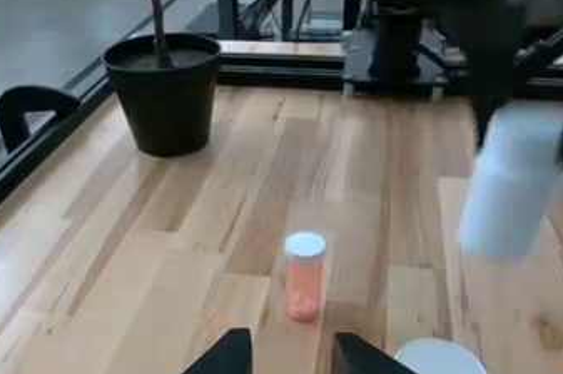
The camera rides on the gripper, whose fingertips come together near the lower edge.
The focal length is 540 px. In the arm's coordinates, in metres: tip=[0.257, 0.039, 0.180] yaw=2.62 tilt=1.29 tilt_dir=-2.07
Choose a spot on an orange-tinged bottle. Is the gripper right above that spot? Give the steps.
Orange-tinged bottle: pixel (303, 276)
Going straight down, the gripper lands: below the image
Error right in the image: about 0.016 m
Error up in the image: about 0.205 m
Image right, in the arm's axes = (cos(yaw), sin(yaw)) = (cos(2.62), sin(2.62)) = (-0.867, 0.498)
Image up, in the arm's axes = (-sin(yaw), cos(yaw)) = (-0.498, -0.867)
Move = error right * image right + error up * image up = 0.016 * (-0.867, 0.498) + 0.205 * (-0.498, -0.867) = (-0.116, -0.170) m
New position = tip + move = (0.257, 0.039) + (-0.116, -0.170) = (0.141, -0.131) m
Distance to move = sqrt((-0.116)^2 + (-0.170)^2) = 0.206 m
Lined up (within 0.02 m)? 0.206 >= 0.02, so no
